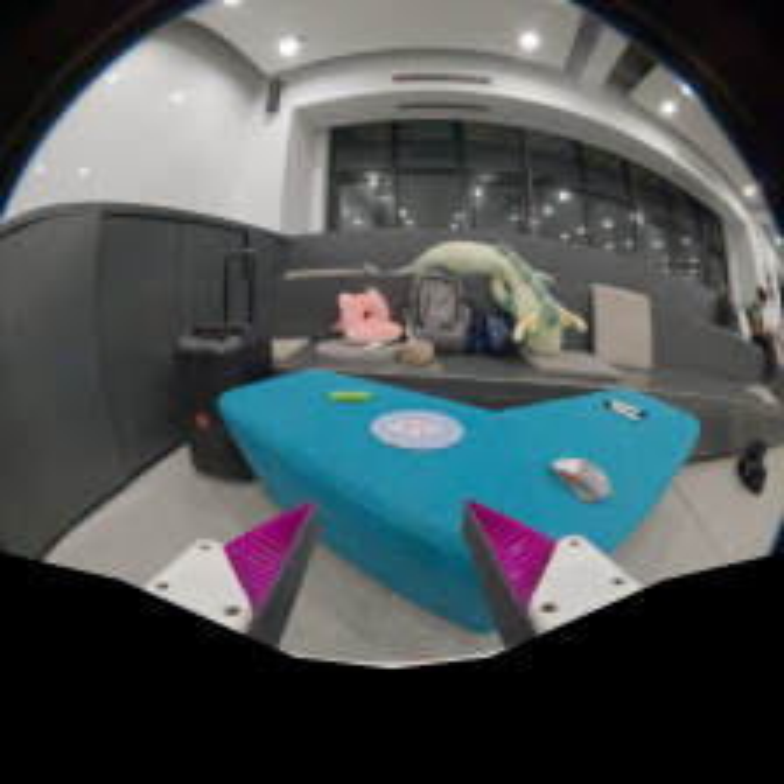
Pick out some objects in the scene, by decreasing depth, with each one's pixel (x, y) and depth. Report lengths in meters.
- pink plush toy: [362, 316], 1.578 m
- dark blue bag: [484, 334], 1.477 m
- gray backpack: [435, 309], 1.467 m
- beige cushion: [621, 316], 1.377 m
- beige cushion: [285, 351], 1.366 m
- green dragon plush toy: [540, 320], 1.247 m
- beige cushion: [579, 365], 1.207 m
- black rolling speaker: [222, 358], 0.879 m
- silver computer mouse: [582, 477], 0.408 m

